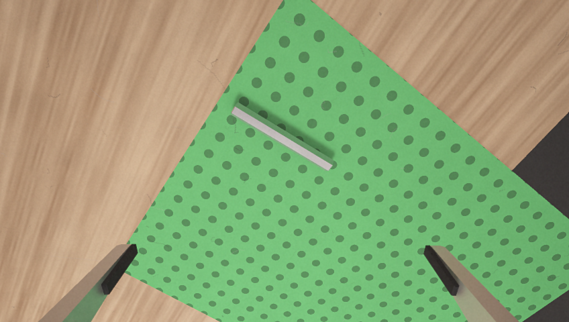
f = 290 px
distance camera the spot at (345, 131)
[cm] Round it.
20cm
distance camera the spot at (558, 198)
[cm] Round it.
113cm
distance camera the spot at (276, 49)
[cm] Round it.
18cm
distance camera the spot at (548, 68)
[cm] Round it.
18cm
